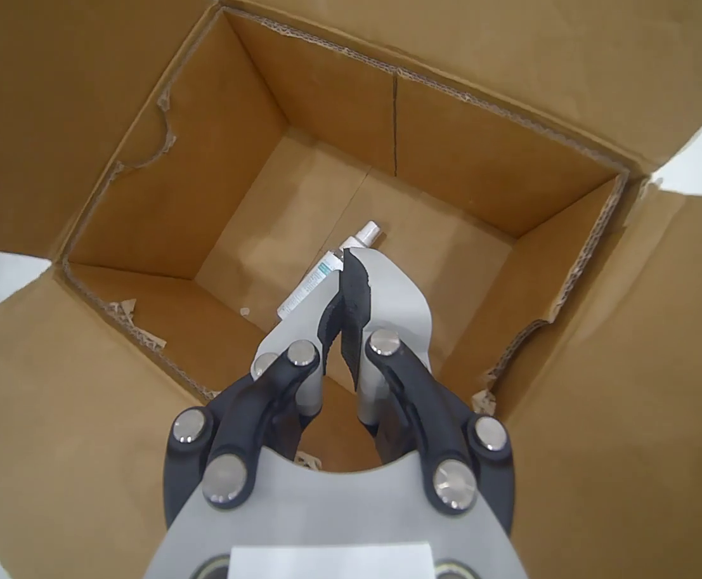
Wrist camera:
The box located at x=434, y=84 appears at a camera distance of 6.8 inches.
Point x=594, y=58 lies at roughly 5.0 inches from the camera.
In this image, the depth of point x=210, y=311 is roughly 11.6 inches.
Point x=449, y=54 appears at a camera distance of 6.2 inches.
